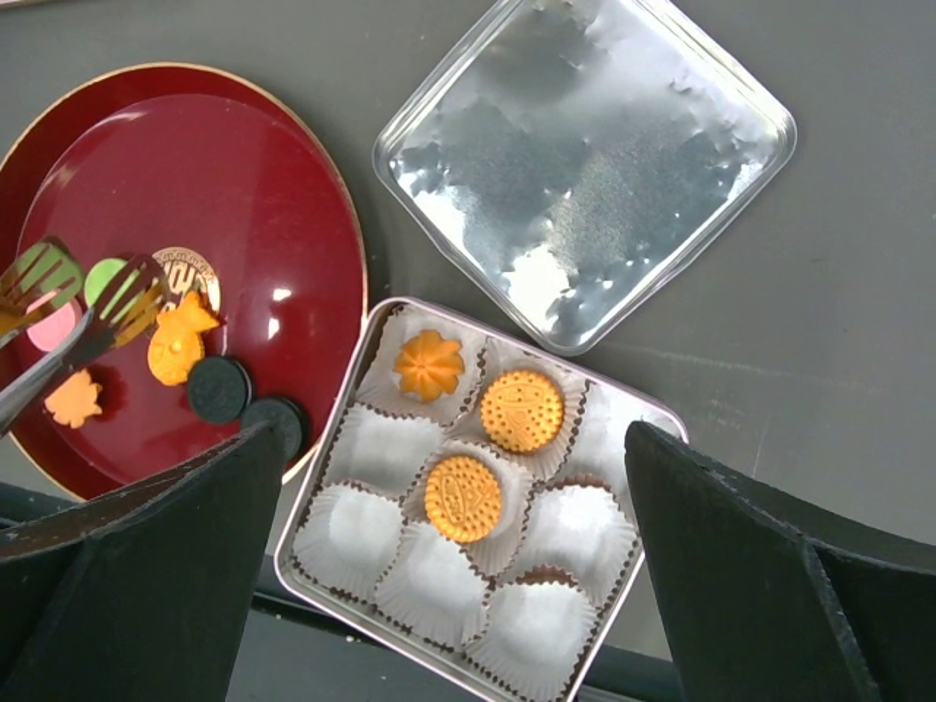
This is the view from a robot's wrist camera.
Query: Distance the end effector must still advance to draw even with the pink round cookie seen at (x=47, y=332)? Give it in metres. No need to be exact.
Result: Ignoring sideways offset, the pink round cookie seen at (x=47, y=332) is ahead of the fingertips along the gripper's axis by 0.20 metres.
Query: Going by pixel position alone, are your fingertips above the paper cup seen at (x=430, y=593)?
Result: Yes.
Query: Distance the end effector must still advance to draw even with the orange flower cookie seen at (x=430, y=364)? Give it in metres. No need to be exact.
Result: Ignoring sideways offset, the orange flower cookie seen at (x=430, y=364) is ahead of the fingertips along the gripper's axis by 0.14 metres.
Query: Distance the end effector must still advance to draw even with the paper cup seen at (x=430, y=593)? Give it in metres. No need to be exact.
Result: Ignoring sideways offset, the paper cup seen at (x=430, y=593) is ahead of the fingertips along the gripper's axis by 0.03 metres.
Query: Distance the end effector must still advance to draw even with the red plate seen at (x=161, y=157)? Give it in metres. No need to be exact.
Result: Ignoring sideways offset, the red plate seen at (x=161, y=157) is ahead of the fingertips along the gripper's axis by 0.28 metres.
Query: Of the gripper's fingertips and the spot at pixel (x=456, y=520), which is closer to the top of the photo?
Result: The gripper's fingertips are closer to the top edge than the spot at pixel (x=456, y=520).
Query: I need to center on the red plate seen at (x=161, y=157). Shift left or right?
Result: For alignment with the red plate seen at (x=161, y=157), the direction of travel is left.
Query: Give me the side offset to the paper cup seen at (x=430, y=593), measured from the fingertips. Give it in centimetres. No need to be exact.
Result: The off-center distance of the paper cup seen at (x=430, y=593) from the gripper centerline is 2 centimetres to the left.
